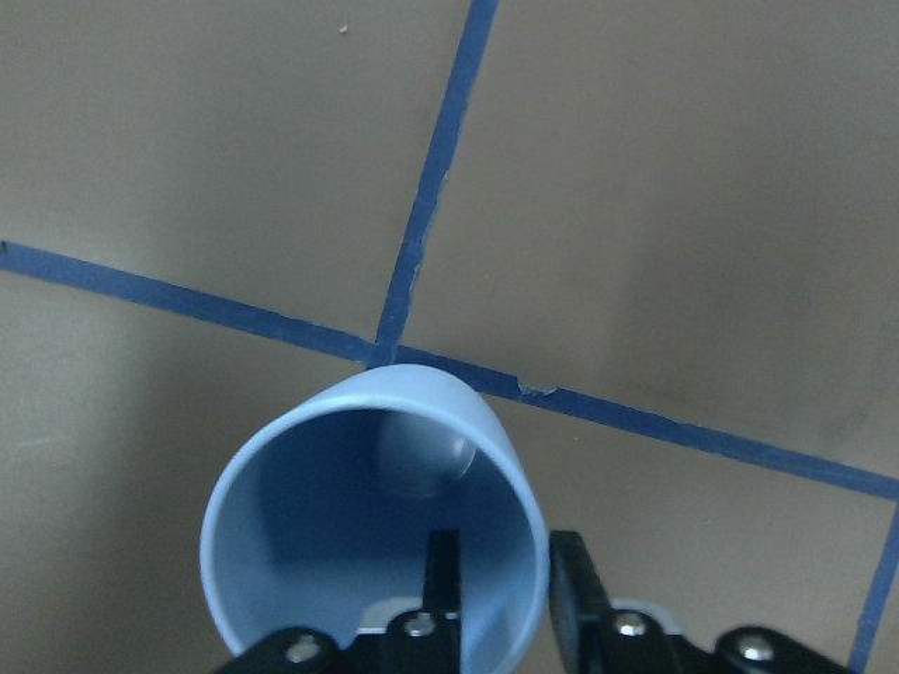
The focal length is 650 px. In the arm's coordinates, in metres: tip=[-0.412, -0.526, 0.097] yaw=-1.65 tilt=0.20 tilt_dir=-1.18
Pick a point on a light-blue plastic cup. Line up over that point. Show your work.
Light-blue plastic cup: at (311, 560)
Where the gripper would land: (449, 489)
Gap right in the picture ≈ -0.048 m
Gap up in the picture ≈ -0.002 m
Picture right, in the arm's axes = (cos(yaw), sin(yaw)) = (cos(-1.65), sin(-1.65)) = (-0.079, -0.997)
Picture up, in the arm's axes = (-sin(yaw), cos(yaw)) = (0.997, -0.079)
Move = gap right * picture right + gap up * picture up = -0.048 * (-0.079, -0.997) + (-0.002) * (0.997, -0.079) = (0.002, 0.048) m
Goal = tip + move = (-0.412, -0.526) + (0.002, 0.048) = (-0.410, -0.478) m
Distance to move = sqrt(0.002^2 + 0.048^2) = 0.048 m
Lined up already (within 0.02 m)? 0.048 >= 0.02, so no
